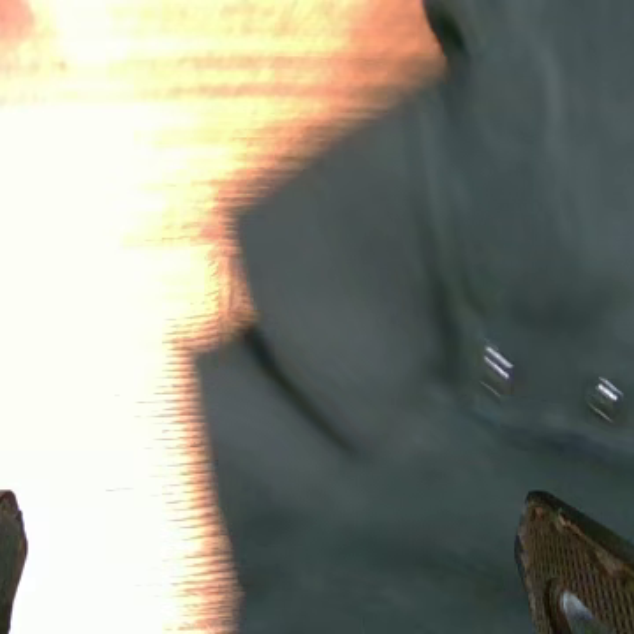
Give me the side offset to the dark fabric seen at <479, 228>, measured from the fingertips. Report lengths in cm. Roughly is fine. Maybe 7 cm right.
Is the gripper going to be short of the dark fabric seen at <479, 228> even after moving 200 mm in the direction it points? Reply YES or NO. NO
